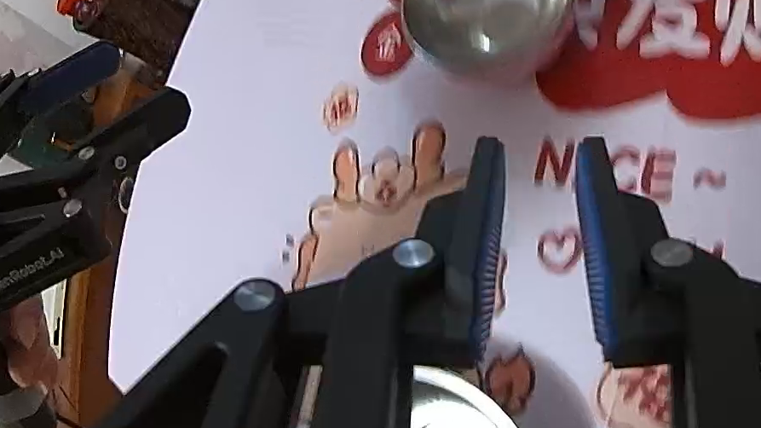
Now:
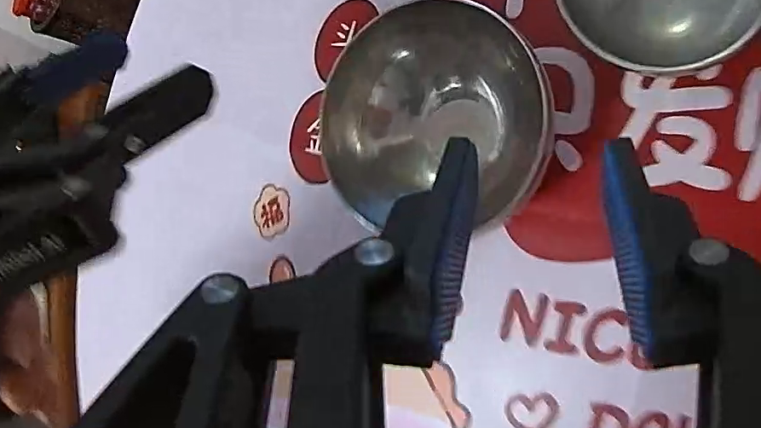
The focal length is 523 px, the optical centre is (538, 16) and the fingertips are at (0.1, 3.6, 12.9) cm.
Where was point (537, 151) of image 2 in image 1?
[564, 27]
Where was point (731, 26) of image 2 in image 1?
out of view
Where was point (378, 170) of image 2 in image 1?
[446, 32]
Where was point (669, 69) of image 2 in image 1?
out of view
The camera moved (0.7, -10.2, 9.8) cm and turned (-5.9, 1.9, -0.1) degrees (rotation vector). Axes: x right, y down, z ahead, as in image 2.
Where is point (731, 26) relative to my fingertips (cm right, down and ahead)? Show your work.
In image 1: out of view, so can't triangulate
Depth ≈ 23.5 cm
Right of the camera ≈ 9.1 cm
Down from the camera ≈ 0.4 cm
Offset = (right, down, depth) - fingertips = (9.1, 0.4, 23.5) - (0.1, 3.6, 12.9) = (9.0, -3.2, 10.6) cm
Between the fingers? no
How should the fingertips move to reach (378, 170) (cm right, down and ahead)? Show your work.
In image 1: (446, 32)
Lens distortion: small
Corrected for the turn = (446, 32) rotated by (5.9, -1.9, 0.1) degrees = (428, -22)
Shift in y = -22 - 170 = -192 px
Pixels from centre = -22 - 16 = -38 px
Depth = (focal length × move down - pixels from centre × move ahead) / shift = (523 × (-10.2) - (-38) × 9.8) / (-192) = (-5334.6 - (-372.4)) / (-192) = -4962.2 / (-192) = 25.8 cm
Right of the camera ≈ -8.4 cm
Down from the camera ≈ 8.1 cm
Offset = (right, down, depth) - fingertips = (-8.4, 8.1, 25.8) - (0.1, 3.6, 12.9) = (-8.5, 4.5, 12.9) cm
Between the fingers? no
